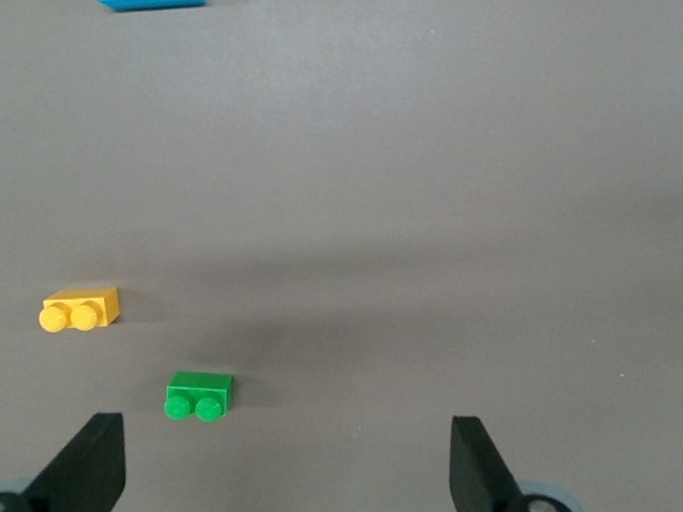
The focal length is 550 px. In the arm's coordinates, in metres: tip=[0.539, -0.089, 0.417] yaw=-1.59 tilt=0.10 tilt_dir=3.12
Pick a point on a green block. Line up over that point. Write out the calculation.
Green block: pixel (201, 394)
Spot straight below the gripper: (315, 204)
Offset right in the picture ≈ -0.122 m
Offset up in the picture ≈ -0.189 m
Picture right, in the arm's axes = (cos(yaw), sin(yaw)) = (cos(-1.59), sin(-1.59)) = (-0.019, -1.000)
Picture up, in the arm's axes = (-sin(yaw), cos(yaw)) = (1.000, -0.019)
Move = offset right × picture right + offset up × picture up = -0.122 × (-0.019, -1.000) + (-0.189) × (1.000, -0.019) = (-0.187, 0.126) m
Target = tip + move = (0.539, -0.089) + (-0.187, 0.126) = (0.352, 0.037) m
Distance to move = √((-0.187)² + 0.126²) = 0.225 m
Lined up already (within 0.02 m)? 0.225 ≥ 0.02, so no
